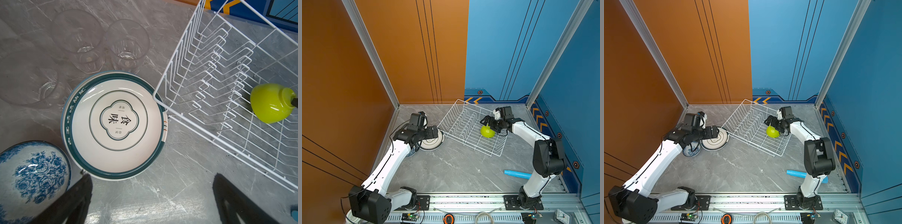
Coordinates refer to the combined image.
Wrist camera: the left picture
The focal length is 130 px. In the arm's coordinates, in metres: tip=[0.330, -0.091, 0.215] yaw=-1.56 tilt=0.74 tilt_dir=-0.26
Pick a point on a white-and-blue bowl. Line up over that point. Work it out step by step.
White-and-blue bowl: pixel (23, 180)
Where the gripper would land: (132, 158)
Error right in the image ≈ -0.191 m
Error up in the image ≈ -0.033 m
Image right, in the arm's axes = (cos(yaw), sin(yaw)) = (cos(-1.56), sin(-1.56)) = (0.011, -1.000)
Image up, in the arm's axes = (-sin(yaw), cos(yaw)) = (1.000, 0.011)
Move = error right × image right + error up × image up = -0.191 × (0.011, -1.000) + (-0.033) × (1.000, 0.011) = (-0.035, 0.191) m
Target = tip + move = (0.330, -0.091) + (-0.035, 0.191) = (0.295, 0.100) m
Length of the move = √((-0.035)² + 0.191²) = 0.194 m
Lined up before moving (within 0.02 m)? 0.194 ≥ 0.02, so no
